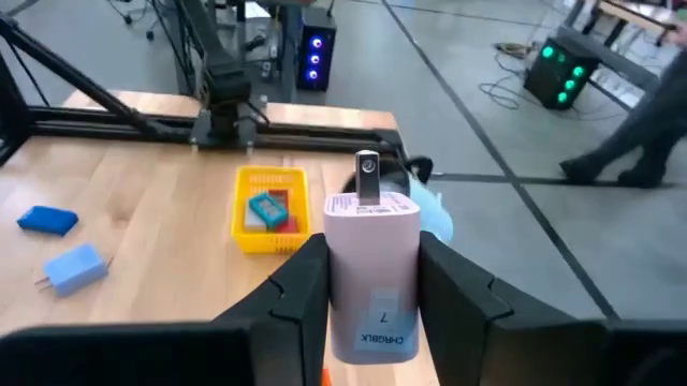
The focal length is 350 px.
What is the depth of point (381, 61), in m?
3.294
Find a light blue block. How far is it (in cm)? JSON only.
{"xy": [77, 267], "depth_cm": 44.1}
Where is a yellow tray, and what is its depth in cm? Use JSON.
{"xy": [259, 178], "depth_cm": 60.1}
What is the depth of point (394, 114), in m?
2.604
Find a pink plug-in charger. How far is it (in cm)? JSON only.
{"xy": [370, 219], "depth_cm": 9.2}
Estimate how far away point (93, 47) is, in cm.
257.5
